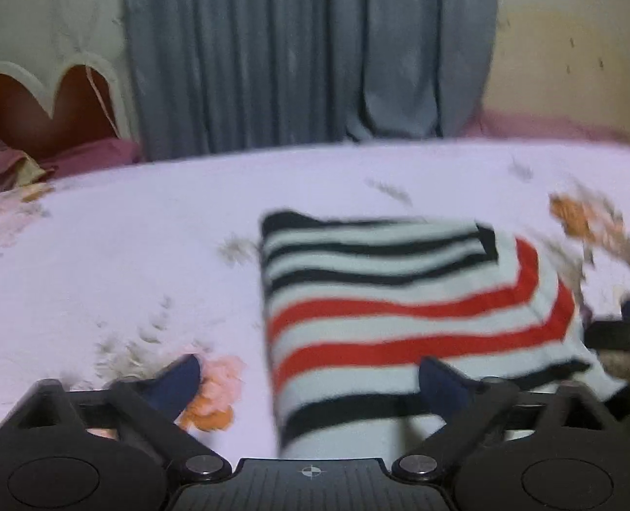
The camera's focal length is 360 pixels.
A string stretched from point 41,291 to point 44,243 would measure 0.10 metres.
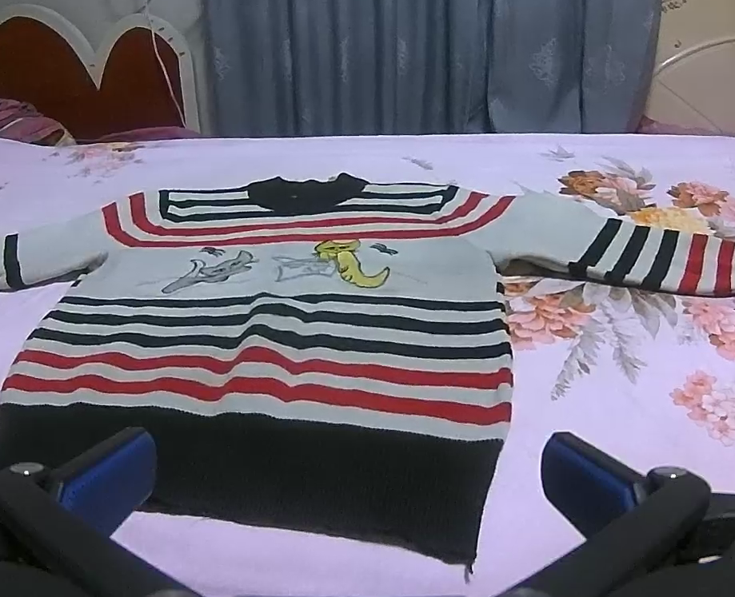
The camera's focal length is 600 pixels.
A string stretched from point 325,220 to point 709,396 would measure 0.45 metres.
